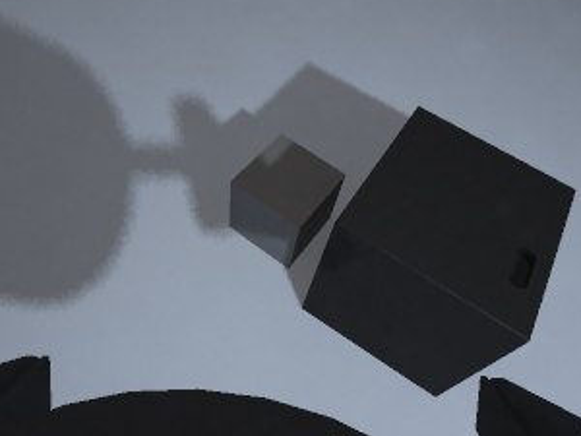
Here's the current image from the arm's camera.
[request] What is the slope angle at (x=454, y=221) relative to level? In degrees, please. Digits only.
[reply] 0
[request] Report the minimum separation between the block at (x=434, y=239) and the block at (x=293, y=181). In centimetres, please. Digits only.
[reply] 1.4
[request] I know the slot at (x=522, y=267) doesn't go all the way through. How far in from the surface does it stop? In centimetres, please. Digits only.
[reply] 0.5
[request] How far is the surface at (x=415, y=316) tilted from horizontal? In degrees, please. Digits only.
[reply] 90
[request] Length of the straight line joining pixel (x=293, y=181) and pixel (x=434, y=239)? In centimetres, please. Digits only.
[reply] 7.7
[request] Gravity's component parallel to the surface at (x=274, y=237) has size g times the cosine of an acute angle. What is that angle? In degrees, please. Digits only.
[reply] 0
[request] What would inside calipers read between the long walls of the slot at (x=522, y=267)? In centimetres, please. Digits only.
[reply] 0.7
